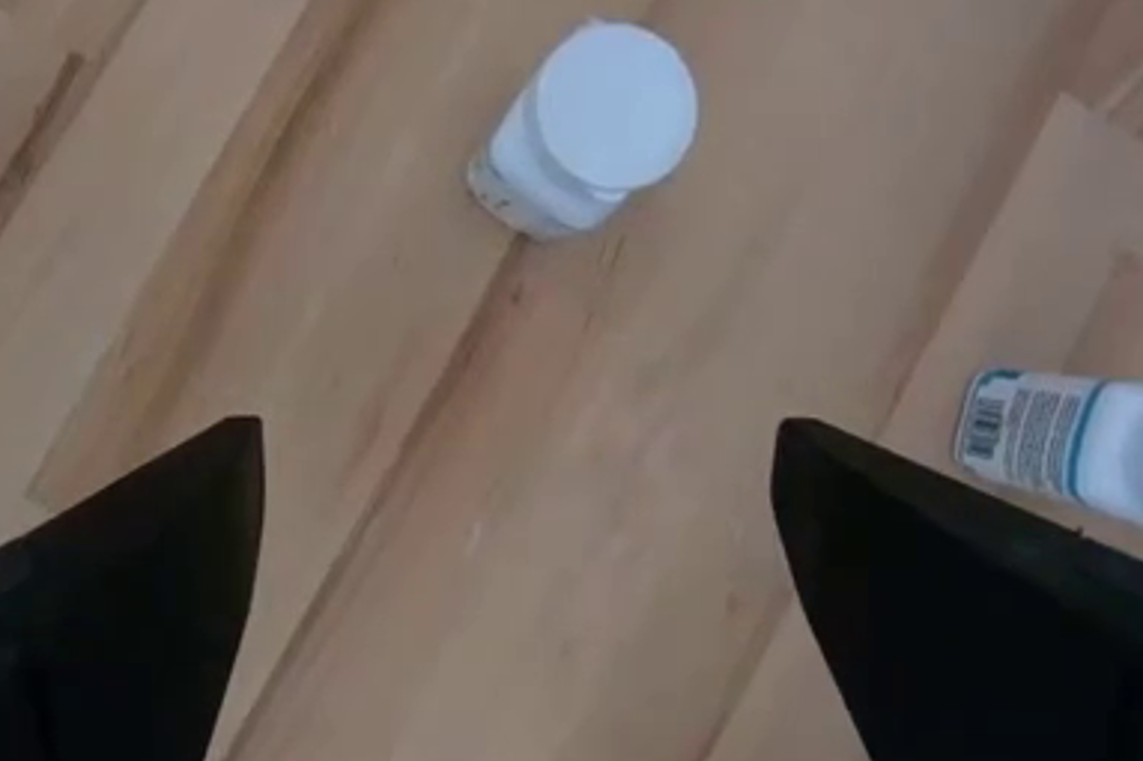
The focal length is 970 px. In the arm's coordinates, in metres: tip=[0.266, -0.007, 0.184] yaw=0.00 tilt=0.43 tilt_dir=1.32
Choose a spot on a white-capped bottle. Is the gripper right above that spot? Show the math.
White-capped bottle: pixel (586, 126)
Where the gripper would land: (407, 405)
Offset right in the image: about 0.035 m
Offset up in the image: about 0.067 m
Image right, in the arm's axes = (cos(yaw), sin(yaw)) = (cos(0.00), sin(0.00)) = (1.000, 0.000)
Image up, in the arm's axes = (-sin(yaw), cos(yaw)) = (0.000, 1.000)
Move = offset right * image right + offset up * image up = 0.035 * (1.000, 0.000) + 0.067 * (0.000, 1.000) = (0.035, 0.067) m
Goal = tip + move = (0.266, -0.007) + (0.035, 0.067) = (0.301, 0.060) m
Length of the move = sqrt(0.035^2 + 0.067^2) = 0.076 m
Lined up (within 0.02 m)? 0.076 >= 0.02, so no
